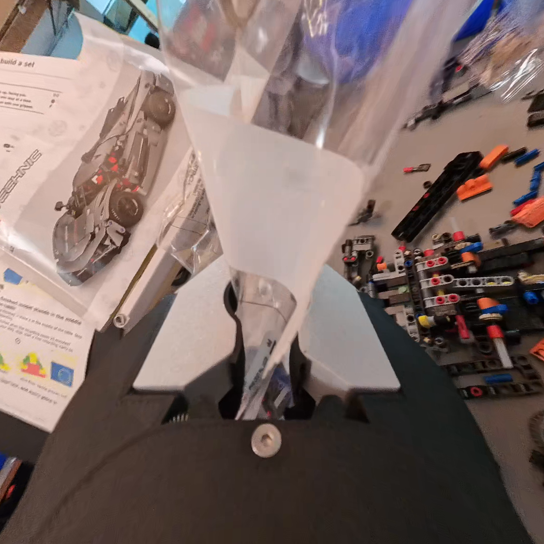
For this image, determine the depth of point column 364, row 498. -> 1.7 in.
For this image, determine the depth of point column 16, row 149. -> 10.2 in.
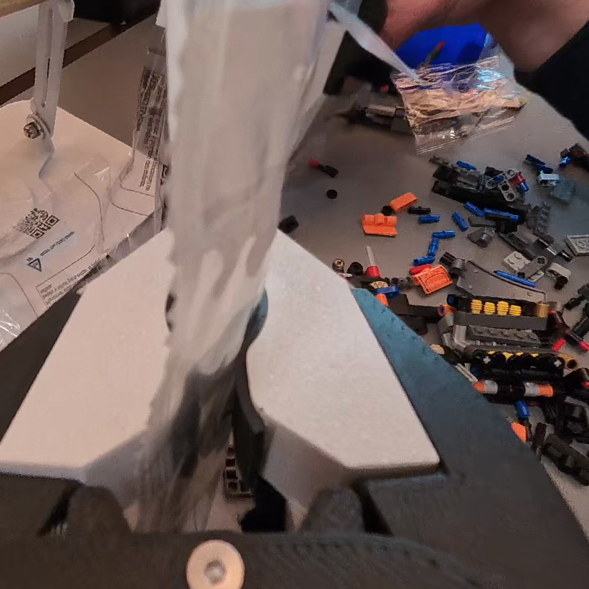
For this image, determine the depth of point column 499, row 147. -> 17.3 in.
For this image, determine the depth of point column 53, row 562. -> 1.9 in.
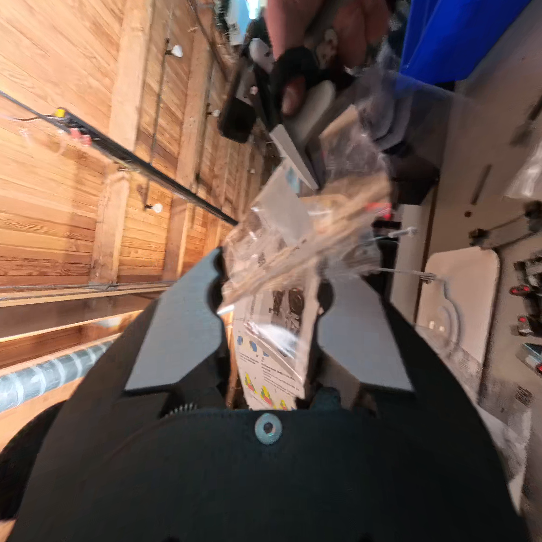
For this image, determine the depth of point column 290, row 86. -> 7.2 in.
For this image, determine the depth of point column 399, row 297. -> 21.0 in.
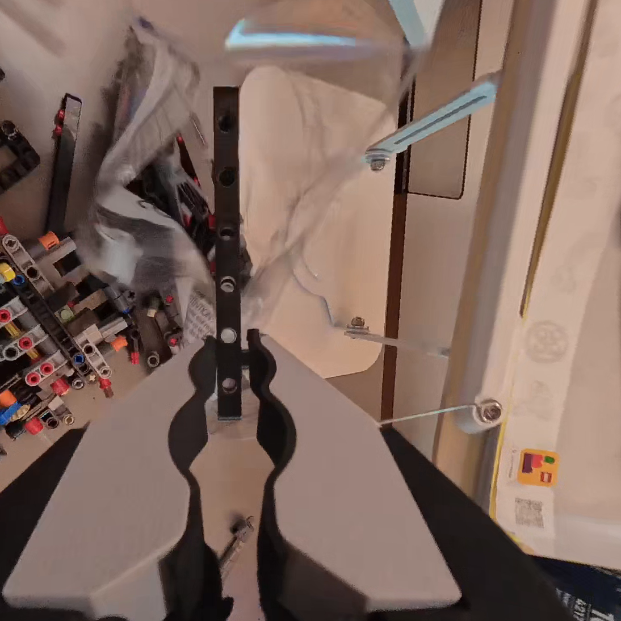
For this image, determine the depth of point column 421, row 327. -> 19.9 in.
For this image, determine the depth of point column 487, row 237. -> 9.6 in.
